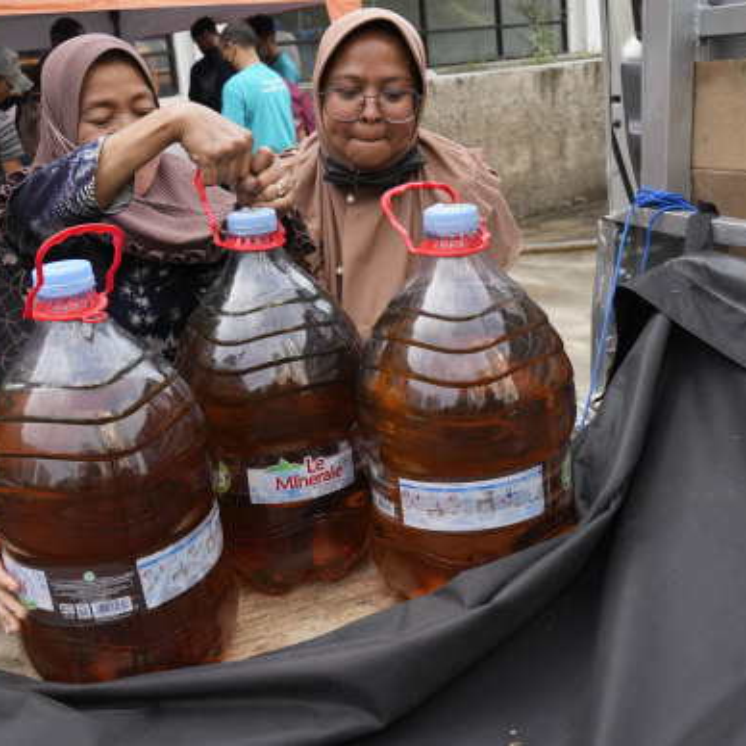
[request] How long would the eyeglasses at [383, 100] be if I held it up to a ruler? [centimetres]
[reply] 14.2 cm
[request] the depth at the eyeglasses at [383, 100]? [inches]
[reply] 64.9 in
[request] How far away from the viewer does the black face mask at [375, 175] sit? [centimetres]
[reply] 168.9 cm
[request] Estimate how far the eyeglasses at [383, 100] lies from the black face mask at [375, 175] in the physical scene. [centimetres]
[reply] 11.1 cm
